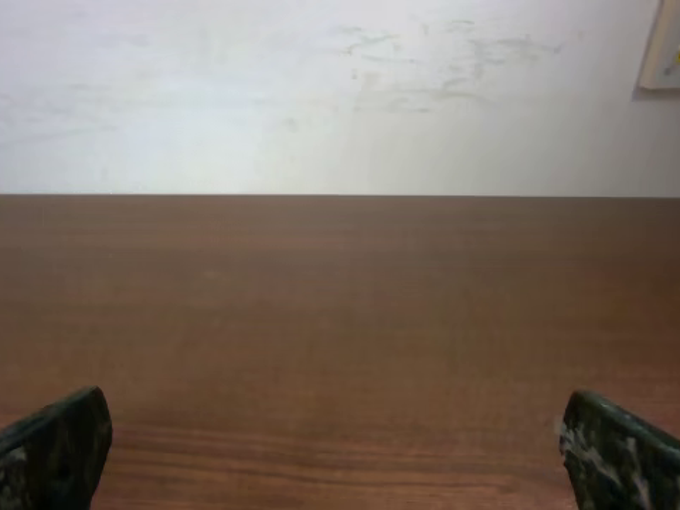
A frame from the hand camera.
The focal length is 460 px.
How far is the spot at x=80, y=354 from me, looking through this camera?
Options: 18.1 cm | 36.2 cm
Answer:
36.2 cm
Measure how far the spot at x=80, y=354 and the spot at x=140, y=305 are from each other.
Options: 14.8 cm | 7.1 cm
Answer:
7.1 cm
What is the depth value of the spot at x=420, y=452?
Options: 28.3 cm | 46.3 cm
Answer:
28.3 cm
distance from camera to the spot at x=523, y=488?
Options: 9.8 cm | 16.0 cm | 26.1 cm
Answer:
26.1 cm
